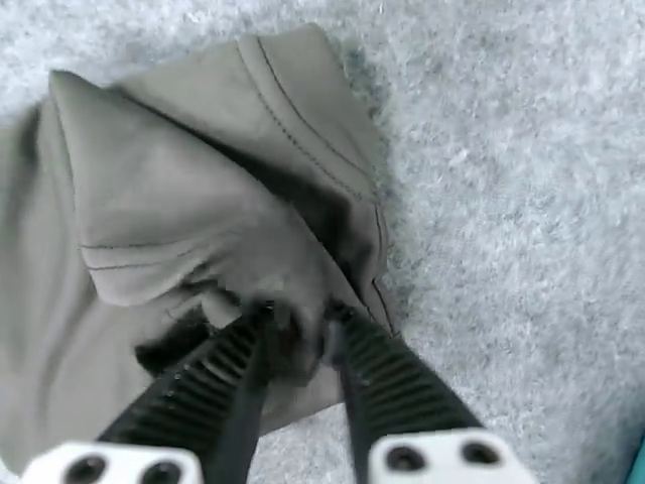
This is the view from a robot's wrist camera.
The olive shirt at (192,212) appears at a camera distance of 5.5 in.
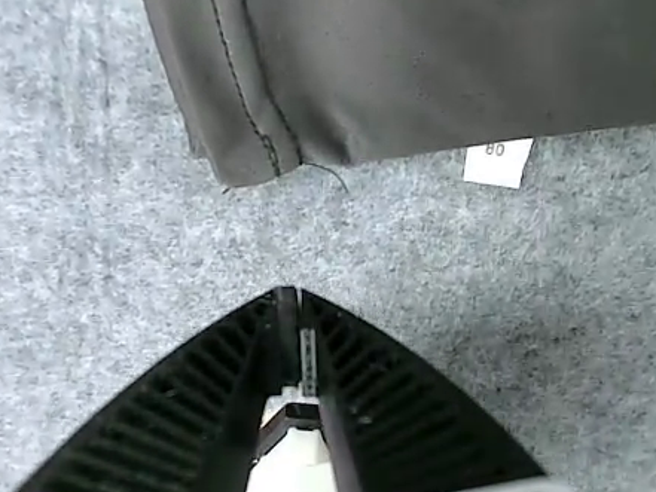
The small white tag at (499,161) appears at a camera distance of 7.0 in.
